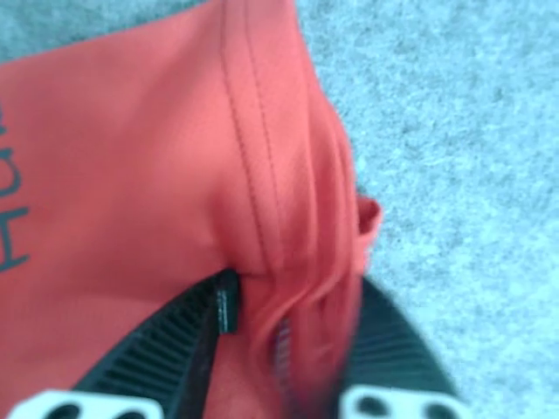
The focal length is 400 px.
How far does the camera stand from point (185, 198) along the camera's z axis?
0.111 meters

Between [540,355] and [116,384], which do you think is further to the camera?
[540,355]

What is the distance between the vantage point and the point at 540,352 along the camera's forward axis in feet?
0.404

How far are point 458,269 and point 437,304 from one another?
13mm

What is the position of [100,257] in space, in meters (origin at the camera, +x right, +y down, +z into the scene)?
(-0.050, 0.015, 0.115)

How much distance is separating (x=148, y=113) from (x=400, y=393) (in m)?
0.089

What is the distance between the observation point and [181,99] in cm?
10.4

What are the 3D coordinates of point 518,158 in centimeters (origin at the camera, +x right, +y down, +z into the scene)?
(6.9, -1.4, 11.4)

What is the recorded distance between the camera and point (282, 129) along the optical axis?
105 millimetres

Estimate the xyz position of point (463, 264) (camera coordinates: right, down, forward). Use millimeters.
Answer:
(57, 18, 121)

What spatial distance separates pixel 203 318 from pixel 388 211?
0.062m

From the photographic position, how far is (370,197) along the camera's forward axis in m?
0.118

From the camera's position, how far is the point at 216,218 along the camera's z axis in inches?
4.44

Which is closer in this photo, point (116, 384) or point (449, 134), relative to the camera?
point (116, 384)

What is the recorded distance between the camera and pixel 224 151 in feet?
0.351

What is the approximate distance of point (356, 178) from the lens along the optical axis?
0.119m

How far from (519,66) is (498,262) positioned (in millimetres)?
56

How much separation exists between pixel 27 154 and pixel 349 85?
0.091m

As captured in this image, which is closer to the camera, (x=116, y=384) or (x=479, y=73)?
(x=116, y=384)

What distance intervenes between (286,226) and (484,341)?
0.073 m

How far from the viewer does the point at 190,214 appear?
4.40 inches
